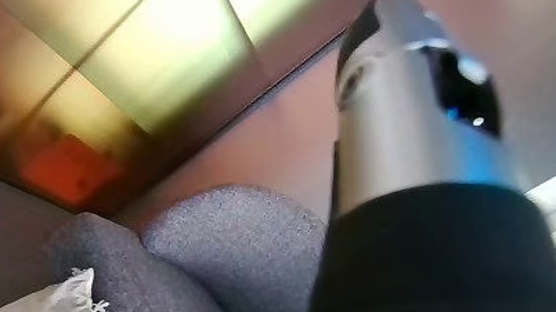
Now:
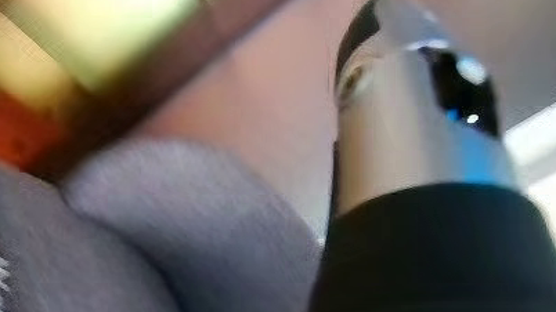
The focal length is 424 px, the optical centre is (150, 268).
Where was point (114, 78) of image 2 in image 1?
[168, 119]
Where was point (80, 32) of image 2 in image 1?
[143, 83]
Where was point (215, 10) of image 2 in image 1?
[262, 58]
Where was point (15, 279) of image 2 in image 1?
out of view
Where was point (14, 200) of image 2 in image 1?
[110, 249]
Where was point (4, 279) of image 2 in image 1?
out of view
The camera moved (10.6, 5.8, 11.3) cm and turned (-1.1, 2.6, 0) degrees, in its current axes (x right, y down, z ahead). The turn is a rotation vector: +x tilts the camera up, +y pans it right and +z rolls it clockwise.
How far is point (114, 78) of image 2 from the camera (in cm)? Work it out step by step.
Match in image 1: (168, 119)
Lens distortion: small
Without the rotation = (168, 119) rotated by (1.1, -2.6, 0) degrees = (149, 110)
Disparity in x = 149 - 114 = 35 px
Pixels from centre = 149 - 150 = -1 px
Depth = (focal length · move right - pixels from centre · move ahead) / disparity = (424 · 10.6 - (-1) · 11.3) / 35 = (4494.4 - (-11.3)) / 35 = 4505.7 / 35 = 128.7 cm
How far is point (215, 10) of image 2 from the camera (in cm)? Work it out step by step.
Match in image 1: (262, 58)
Lens distortion: small
Without the rotation = (262, 58) rotated by (1.1, -2.6, 0) degrees = (243, 50)
Disparity in y = 50 - 10 = 40 px
Pixels from centre = 50 - 268 = -218 px
Depth = (focal length · move down - pixels from centre · move ahead) / disparity = (424 · 5.8 - (-218) · 11.3) / 40 = (2459.2 - (-2463.4)) / 40 = 4922.6 / 40 = 123.1 cm
